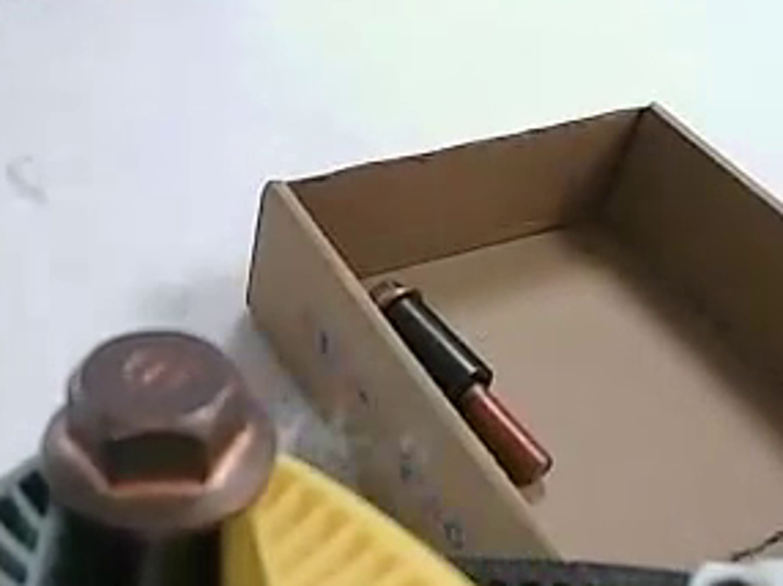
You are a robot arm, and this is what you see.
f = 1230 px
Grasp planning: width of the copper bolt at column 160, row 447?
Approximately 1.9 centimeters.
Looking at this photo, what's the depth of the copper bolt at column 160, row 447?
Approximately 10.5 centimeters.
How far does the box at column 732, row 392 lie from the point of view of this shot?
Approximately 41.5 centimeters.
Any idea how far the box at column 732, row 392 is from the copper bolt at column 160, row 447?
Approximately 35.9 centimeters.
